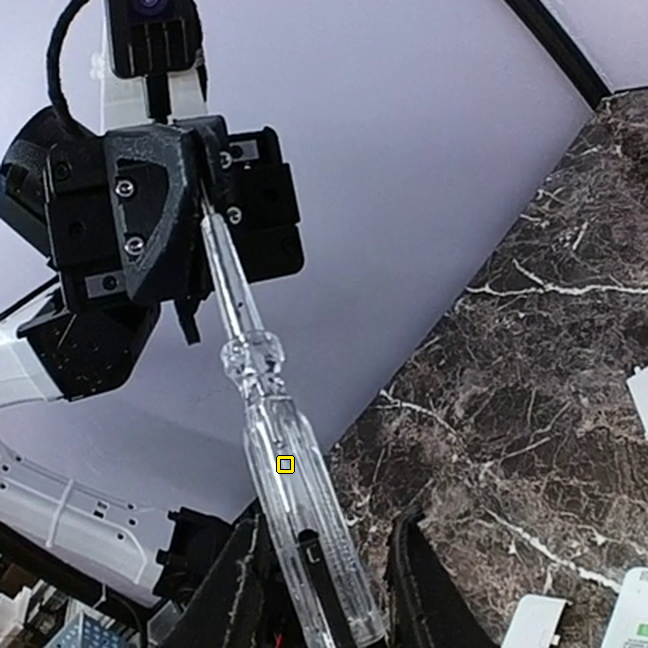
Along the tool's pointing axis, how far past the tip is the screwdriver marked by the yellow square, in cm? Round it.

1 centimetre

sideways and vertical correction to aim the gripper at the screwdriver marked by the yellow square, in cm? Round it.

Left: 1 centimetre / up: 1 centimetre

